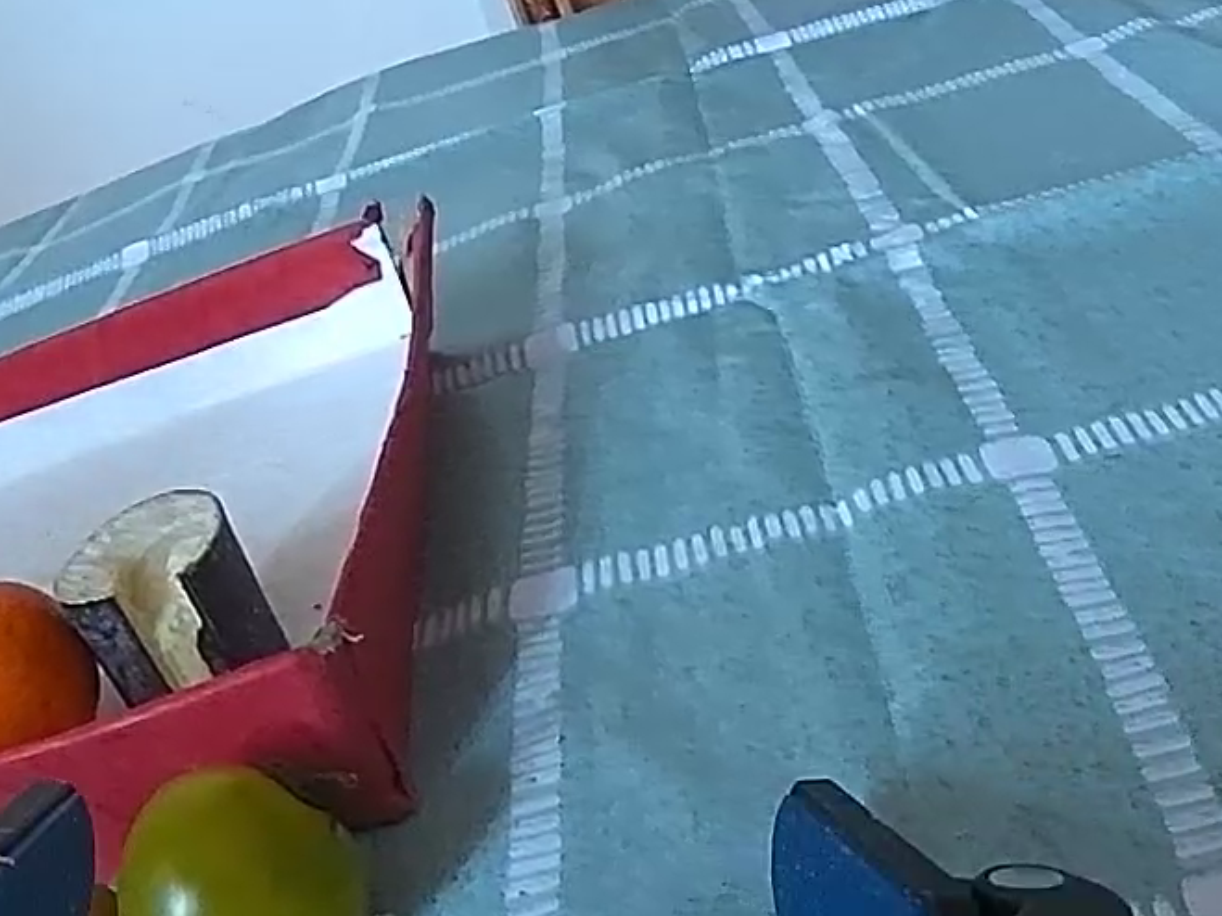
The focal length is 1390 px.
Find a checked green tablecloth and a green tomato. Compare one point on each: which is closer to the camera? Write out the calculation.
Checked green tablecloth: pixel (1193, 390), depth ~ 22.4 cm
Green tomato: pixel (241, 890), depth ~ 17.2 cm
Compare the depths: 17.2 < 22.4
Closer to the camera: green tomato
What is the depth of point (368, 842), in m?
0.209
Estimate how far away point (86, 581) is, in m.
0.243
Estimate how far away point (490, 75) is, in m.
0.609
